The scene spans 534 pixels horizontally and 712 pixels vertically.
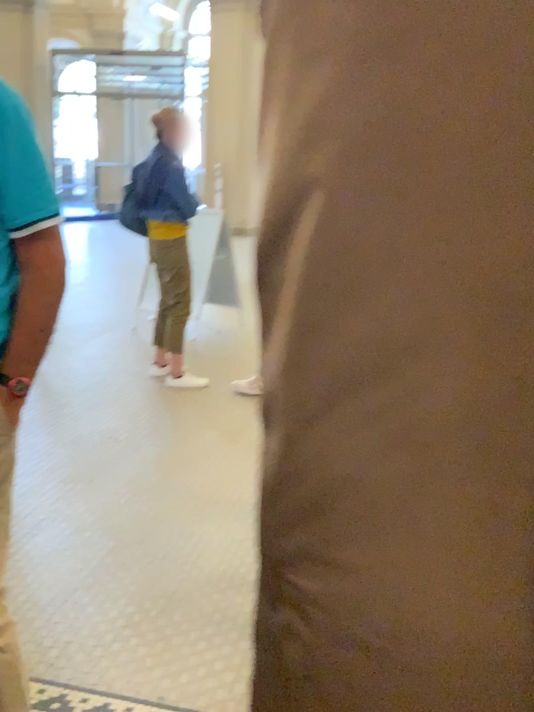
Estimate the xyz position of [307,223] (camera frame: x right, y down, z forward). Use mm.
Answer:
(19, -61, 374)

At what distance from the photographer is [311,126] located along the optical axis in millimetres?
368

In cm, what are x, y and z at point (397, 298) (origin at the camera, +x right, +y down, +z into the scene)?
(6, -3, 36)

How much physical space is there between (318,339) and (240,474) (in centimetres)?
329

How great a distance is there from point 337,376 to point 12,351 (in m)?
1.27

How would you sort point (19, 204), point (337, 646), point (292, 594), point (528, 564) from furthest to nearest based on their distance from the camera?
point (19, 204) > point (292, 594) > point (337, 646) > point (528, 564)

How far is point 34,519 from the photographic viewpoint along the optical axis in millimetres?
3131

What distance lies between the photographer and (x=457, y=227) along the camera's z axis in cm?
34

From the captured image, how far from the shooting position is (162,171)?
4672 millimetres

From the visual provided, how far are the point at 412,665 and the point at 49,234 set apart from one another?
1316mm

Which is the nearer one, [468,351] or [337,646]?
[468,351]

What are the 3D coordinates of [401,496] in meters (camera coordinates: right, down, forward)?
(0.06, 0.06, 0.36)

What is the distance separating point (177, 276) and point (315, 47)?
4629mm

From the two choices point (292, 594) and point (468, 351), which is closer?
point (468, 351)

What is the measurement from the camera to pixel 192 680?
7.08 ft

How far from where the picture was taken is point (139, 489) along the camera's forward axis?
11.2ft

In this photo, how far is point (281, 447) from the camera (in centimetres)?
41

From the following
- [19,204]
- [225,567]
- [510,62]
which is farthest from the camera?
[225,567]

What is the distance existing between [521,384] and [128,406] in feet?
14.0

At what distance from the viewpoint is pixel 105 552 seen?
112 inches

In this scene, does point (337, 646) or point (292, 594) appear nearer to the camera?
point (337, 646)

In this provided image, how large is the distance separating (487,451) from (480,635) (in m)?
0.09

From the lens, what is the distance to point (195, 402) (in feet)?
15.2
